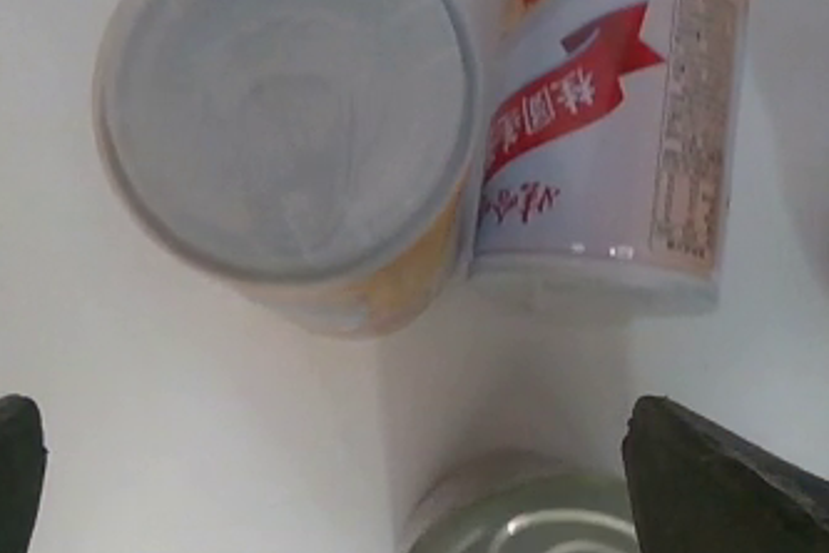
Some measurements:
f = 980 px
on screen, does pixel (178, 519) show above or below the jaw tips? below
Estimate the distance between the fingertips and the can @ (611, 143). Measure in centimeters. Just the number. 12.1
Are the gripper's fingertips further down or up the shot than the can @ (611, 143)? down
